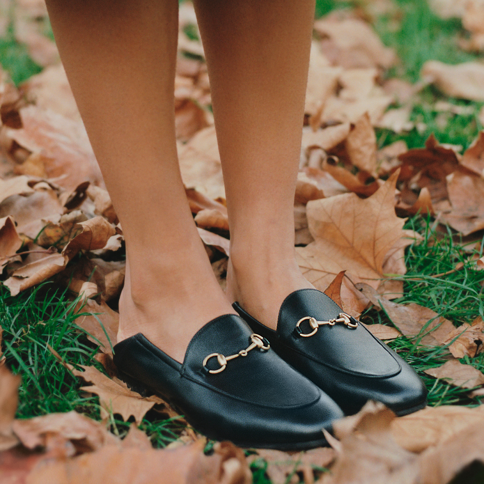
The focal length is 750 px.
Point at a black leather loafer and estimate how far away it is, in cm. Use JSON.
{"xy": [232, 388], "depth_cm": 68.7}
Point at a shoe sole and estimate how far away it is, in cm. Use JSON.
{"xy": [272, 446], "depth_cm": 66.5}
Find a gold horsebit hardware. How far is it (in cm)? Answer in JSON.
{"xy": [241, 352], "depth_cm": 70.4}
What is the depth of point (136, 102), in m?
0.663
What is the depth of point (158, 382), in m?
0.722
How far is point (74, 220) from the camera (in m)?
0.907
